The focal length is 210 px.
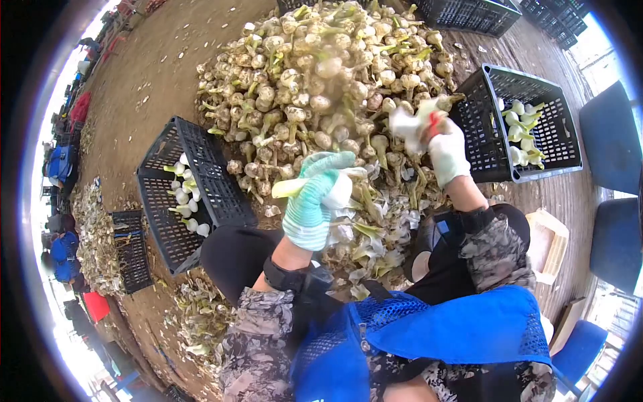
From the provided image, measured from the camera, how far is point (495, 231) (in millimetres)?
238

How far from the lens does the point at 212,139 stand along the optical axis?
25.07 inches

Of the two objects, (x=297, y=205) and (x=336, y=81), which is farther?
(x=336, y=81)

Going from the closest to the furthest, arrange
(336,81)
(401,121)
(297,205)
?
(297,205), (401,121), (336,81)

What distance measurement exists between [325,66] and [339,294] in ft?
2.25

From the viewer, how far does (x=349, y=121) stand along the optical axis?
0.55 m

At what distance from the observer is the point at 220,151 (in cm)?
64.7

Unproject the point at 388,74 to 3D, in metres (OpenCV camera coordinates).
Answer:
(0.145, -0.386, 0.509)

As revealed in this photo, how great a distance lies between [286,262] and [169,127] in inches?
23.36

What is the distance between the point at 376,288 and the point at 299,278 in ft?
0.72

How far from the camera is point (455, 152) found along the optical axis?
25.9cm

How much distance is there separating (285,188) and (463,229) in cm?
27.0

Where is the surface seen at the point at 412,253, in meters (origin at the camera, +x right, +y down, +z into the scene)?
(0.242, 0.160, 0.649)

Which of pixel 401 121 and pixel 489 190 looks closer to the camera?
pixel 401 121

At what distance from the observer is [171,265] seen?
0.46 meters

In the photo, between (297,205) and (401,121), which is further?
(401,121)

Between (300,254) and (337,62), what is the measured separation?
47.6 centimetres

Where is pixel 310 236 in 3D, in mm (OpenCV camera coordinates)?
(-35, 37, 246)

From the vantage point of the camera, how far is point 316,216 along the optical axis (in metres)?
0.24

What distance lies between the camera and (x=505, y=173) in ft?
1.16

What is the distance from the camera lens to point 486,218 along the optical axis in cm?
24.5

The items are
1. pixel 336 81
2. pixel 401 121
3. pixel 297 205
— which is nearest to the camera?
pixel 297 205

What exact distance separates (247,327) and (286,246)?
14.3 centimetres
